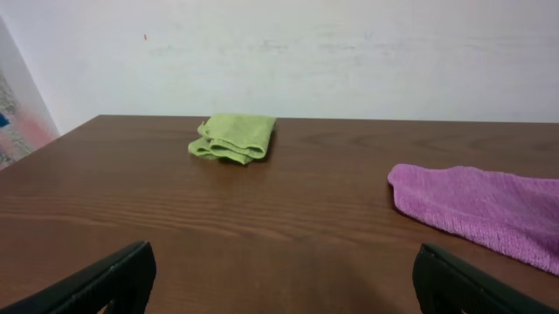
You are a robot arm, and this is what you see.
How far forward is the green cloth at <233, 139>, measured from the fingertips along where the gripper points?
35.9 centimeters.

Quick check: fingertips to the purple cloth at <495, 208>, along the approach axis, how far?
21.8 centimeters.

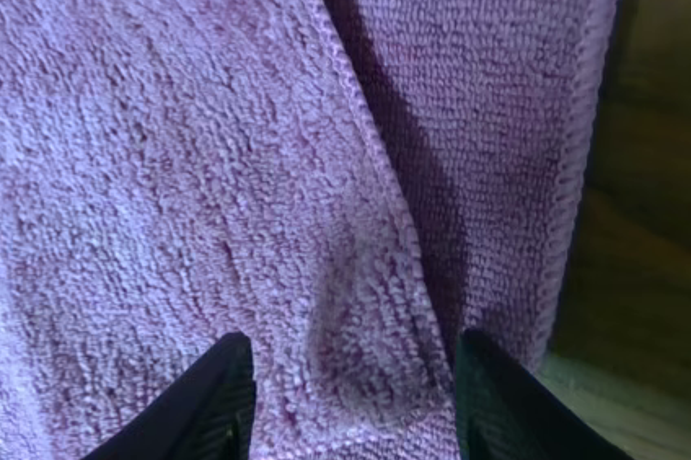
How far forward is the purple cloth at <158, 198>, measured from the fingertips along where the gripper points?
4.2 centimeters.

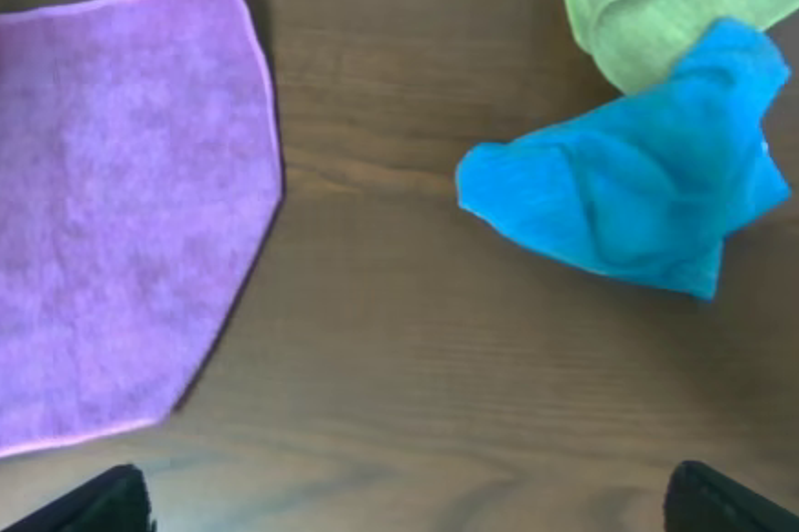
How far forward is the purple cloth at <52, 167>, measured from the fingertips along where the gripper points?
32.2 centimeters.

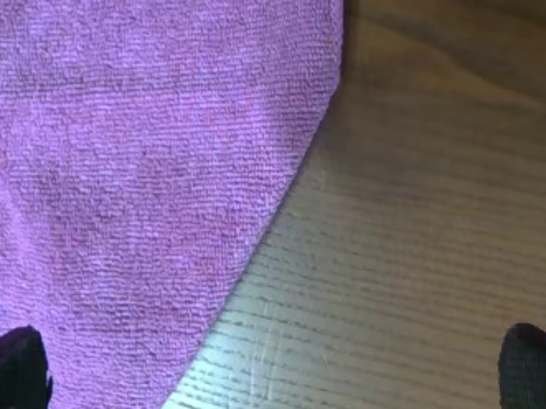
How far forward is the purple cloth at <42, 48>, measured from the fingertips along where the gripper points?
10.8 centimeters.

